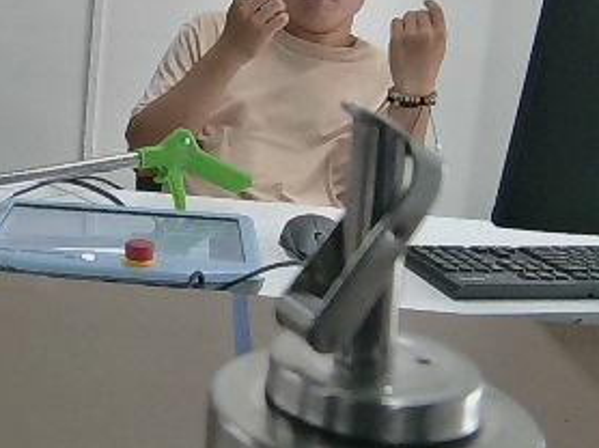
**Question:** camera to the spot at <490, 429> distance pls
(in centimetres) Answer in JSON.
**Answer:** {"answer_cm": 15.6}

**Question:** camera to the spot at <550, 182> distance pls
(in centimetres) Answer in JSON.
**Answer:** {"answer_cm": 82.3}

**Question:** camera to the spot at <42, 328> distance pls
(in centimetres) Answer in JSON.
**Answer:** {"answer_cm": 59.9}

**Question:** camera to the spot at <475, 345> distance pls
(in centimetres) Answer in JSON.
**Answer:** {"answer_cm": 66.9}

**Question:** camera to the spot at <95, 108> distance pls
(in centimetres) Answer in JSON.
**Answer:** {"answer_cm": 256.2}

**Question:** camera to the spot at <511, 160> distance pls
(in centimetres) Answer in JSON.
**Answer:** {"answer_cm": 81.5}

